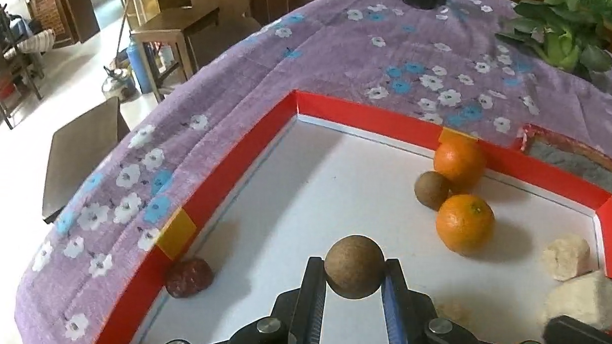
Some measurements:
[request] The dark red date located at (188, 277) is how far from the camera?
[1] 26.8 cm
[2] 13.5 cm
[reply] 2
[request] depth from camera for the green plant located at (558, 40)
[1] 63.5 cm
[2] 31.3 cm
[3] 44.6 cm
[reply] 2
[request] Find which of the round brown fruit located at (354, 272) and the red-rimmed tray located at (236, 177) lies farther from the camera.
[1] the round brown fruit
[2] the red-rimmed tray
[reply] 2
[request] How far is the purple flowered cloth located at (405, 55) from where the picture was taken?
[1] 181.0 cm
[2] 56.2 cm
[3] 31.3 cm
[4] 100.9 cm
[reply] 3
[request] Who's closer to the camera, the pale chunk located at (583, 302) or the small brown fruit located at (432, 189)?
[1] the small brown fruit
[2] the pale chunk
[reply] 2
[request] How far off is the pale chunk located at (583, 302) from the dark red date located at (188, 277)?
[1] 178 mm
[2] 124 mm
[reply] 1
